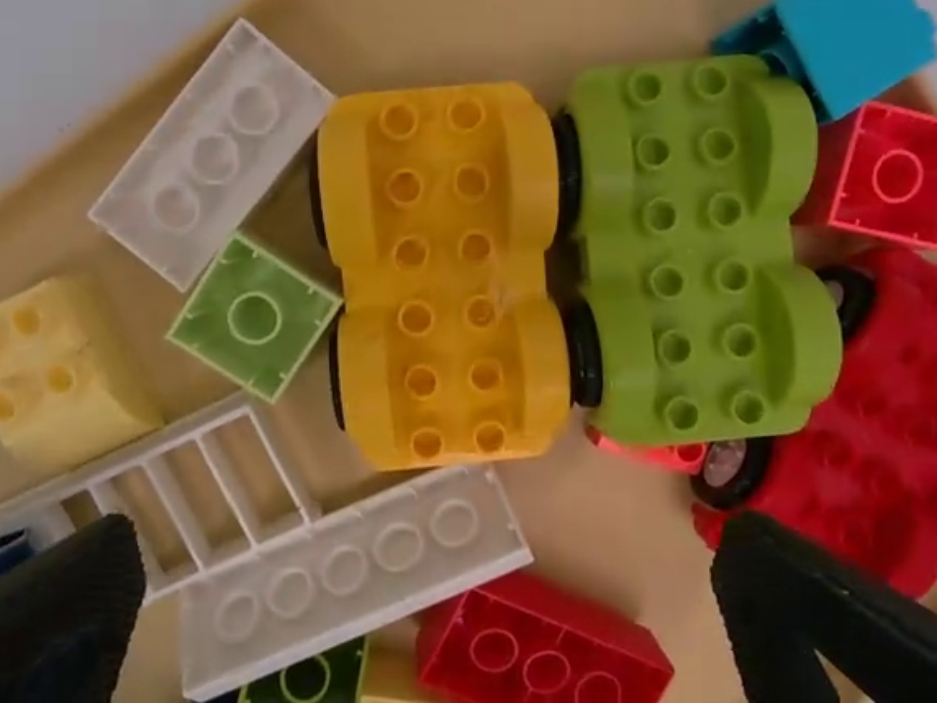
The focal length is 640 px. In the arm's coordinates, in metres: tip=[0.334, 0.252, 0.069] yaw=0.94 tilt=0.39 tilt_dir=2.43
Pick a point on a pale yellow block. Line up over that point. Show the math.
Pale yellow block: at (46, 374)
Spot straight below the gripper: (420, 432)
Error right in the image ≈ -0.097 m
Error up in the image ≈ 0.016 m
Image right, in the arm's axes = (cos(yaw), sin(yaw)) = (cos(0.94), sin(0.94)) = (0.590, 0.808)
Image up, in the arm's axes = (-sin(yaw), cos(yaw)) = (-0.808, 0.590)
Move = error right × image right + error up × image up = -0.097 × (0.590, 0.808) + 0.016 × (-0.808, 0.590) = (-0.070, -0.069) m
New position = tip + move = (0.334, 0.252) + (-0.070, -0.069) = (0.264, 0.183) m
Length of the move = √((-0.070)² + (-0.069)²) = 0.098 m
Lined up to begin with (within 0.02 m)? 0.098 ≥ 0.02, so no
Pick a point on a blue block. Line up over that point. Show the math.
Blue block: at (847, 46)
Spot straight below the gripper: (420, 432)
Error right in the image ≈ 0.103 m
Error up in the image ≈ 0.095 m
Image right, in the arm's axes = (cos(yaw), sin(yaw)) = (cos(0.94), sin(0.94)) = (0.590, 0.808)
Image up, in the arm's axes = (-sin(yaw), cos(yaw)) = (-0.808, 0.590)
Move = error right × image right + error up × image up = 0.103 × (0.590, 0.808) + 0.095 × (-0.808, 0.590) = (-0.016, 0.139) m
New position = tip + move = (0.334, 0.252) + (-0.016, 0.139) = (0.318, 0.391) m
Length of the move = √((-0.016)² + 0.139²) = 0.140 m
Lined up to begin with (within 0.02 m)? 0.140 ≥ 0.02, so no
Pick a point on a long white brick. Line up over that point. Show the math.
Long white brick: at (366, 574)
Spot straight below the gripper: (420, 432)
Error right in the image ≈ -0.014 m
Error up in the image ≈ -0.040 m
Image right, in the arm's axes = (cos(yaw), sin(yaw)) = (cos(0.94), sin(0.94)) = (0.590, 0.808)
Image up, in the arm's axes = (-sin(yaw), cos(yaw)) = (-0.808, 0.590)
Move = error right × image right + error up × image up = -0.014 × (0.590, 0.808) + (-0.040) × (-0.808, 0.590) = (0.024, -0.035) m
New position = tip + move = (0.334, 0.252) + (0.024, -0.035) = (0.358, 0.217) m
Length of the move = √(0.024² + (-0.035)²) = 0.042 m
Lined up to begin with (within 0.02 m)? 0.042 ≥ 0.02, so no
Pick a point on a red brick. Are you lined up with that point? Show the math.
Red brick: at (544, 644)
Spot straight below the gripper: (420, 432)
Error right in the image ≈ 0.035 m
Error up in the image ≈ -0.061 m
Image right, in the arm's axes = (cos(yaw), sin(yaw)) = (cos(0.94), sin(0.94)) = (0.590, 0.808)
Image up, in the arm's axes = (-sin(yaw), cos(yaw)) = (-0.808, 0.590)
Move = error right × image right + error up × image up = 0.035 × (0.590, 0.808) + (-0.061) × (-0.808, 0.590) = (0.070, -0.008) m
New position = tip + move = (0.334, 0.252) + (0.070, -0.008) = (0.404, 0.244) m
Length of the move = √(0.070² + (-0.008)²) = 0.070 m
Lined up (within 0.02 m)? 0.070 ≥ 0.02, so no
